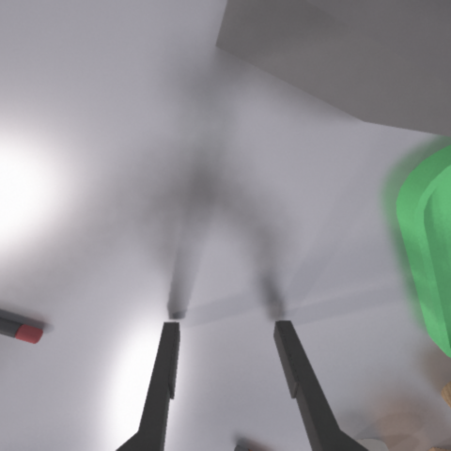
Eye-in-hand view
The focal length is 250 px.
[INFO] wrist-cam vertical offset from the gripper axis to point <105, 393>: Down by 6.3 cm.
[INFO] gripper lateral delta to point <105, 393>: Left by 7.5 cm.
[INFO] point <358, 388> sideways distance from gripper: Right by 8.7 cm.
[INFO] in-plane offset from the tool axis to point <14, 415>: Left by 14.2 cm and down by 8.9 cm.
